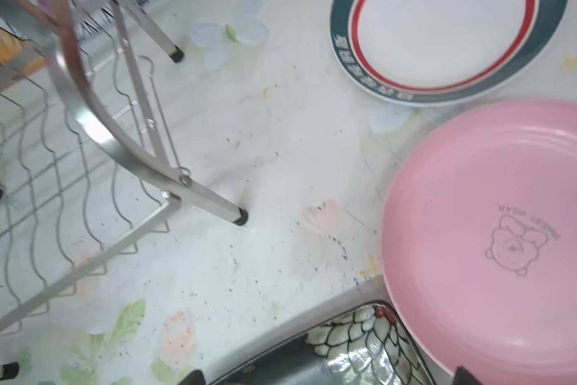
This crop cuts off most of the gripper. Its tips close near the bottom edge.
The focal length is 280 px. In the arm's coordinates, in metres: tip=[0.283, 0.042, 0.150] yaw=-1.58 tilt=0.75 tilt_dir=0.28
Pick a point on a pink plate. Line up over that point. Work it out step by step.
Pink plate: at (556, 256)
Spot straight below the gripper: (371, 337)
Offset right in the picture: about 0.136 m
Offset up in the picture: about 0.056 m
Picture right, in the arm's axes = (cos(yaw), sin(yaw)) = (cos(-1.58), sin(-1.58)) = (-0.009, -1.000)
Picture up, in the arm's axes = (-sin(yaw), cos(yaw)) = (1.000, -0.009)
Move = offset right * picture right + offset up * picture up = 0.136 * (-0.009, -1.000) + 0.056 * (1.000, -0.009) = (0.055, -0.137) m
Goal = tip + move = (0.283, 0.042) + (0.055, -0.137) = (0.338, -0.095) m
Distance to move = sqrt(0.055^2 + (-0.137)^2) = 0.148 m
Lined up before the move (within 0.02 m)? 0.148 >= 0.02, so no
